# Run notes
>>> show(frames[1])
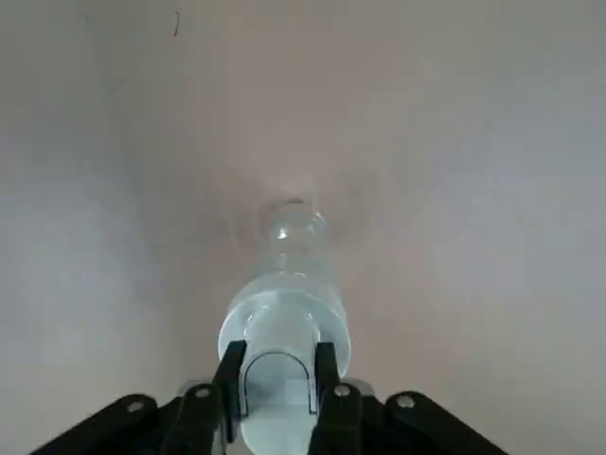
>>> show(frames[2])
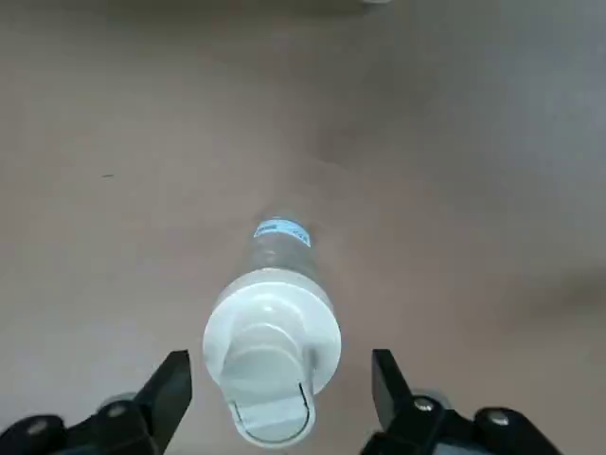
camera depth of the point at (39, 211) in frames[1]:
373 millimeters
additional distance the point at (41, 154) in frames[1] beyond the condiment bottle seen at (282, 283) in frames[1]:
192 millimeters
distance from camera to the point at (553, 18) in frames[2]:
342 millimeters
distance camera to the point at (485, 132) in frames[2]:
359 millimeters
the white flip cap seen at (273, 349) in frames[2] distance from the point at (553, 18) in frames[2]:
406 millimeters
